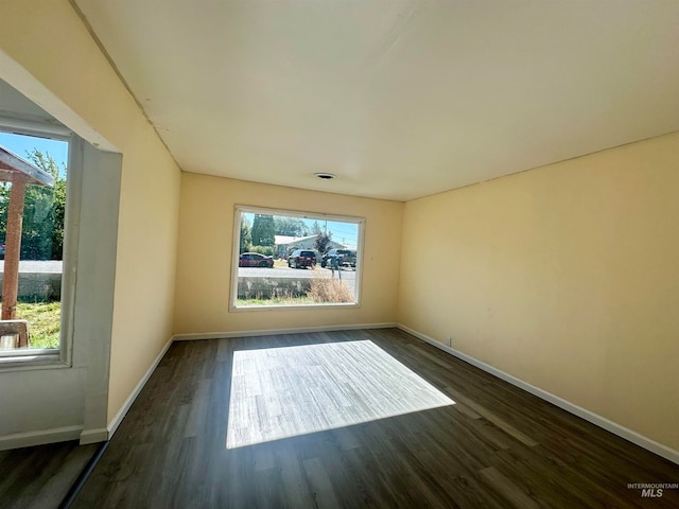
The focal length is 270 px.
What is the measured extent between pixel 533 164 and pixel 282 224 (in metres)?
3.32

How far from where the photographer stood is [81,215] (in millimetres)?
1729

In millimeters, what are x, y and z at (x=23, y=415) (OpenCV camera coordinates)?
(-1995, 1016, 1684)

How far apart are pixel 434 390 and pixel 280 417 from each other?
1549 millimetres

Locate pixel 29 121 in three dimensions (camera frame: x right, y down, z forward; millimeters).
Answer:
(-1904, -817, 1634)

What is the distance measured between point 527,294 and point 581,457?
146 centimetres

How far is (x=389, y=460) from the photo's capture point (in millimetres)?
1774

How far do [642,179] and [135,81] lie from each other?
12.2ft

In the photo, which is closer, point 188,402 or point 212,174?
point 188,402

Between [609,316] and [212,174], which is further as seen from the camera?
[212,174]

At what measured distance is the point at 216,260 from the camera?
387cm

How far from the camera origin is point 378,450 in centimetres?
187

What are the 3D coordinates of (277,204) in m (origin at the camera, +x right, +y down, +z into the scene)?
(-0.96, -0.78, 4.14)

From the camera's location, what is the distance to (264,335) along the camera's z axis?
4.09 metres

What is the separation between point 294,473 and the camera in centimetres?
163

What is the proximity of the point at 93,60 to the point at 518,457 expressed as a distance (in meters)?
3.51

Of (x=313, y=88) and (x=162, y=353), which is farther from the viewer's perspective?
(x=162, y=353)

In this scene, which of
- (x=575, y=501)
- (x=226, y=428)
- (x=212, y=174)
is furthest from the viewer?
(x=212, y=174)

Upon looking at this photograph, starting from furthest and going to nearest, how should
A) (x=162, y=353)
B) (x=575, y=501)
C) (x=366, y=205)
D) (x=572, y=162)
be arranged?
(x=366, y=205) > (x=162, y=353) > (x=572, y=162) > (x=575, y=501)

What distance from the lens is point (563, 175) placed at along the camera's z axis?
260 cm

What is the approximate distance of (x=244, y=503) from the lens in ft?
4.67

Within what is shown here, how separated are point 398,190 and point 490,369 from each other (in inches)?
107

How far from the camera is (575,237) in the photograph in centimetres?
250
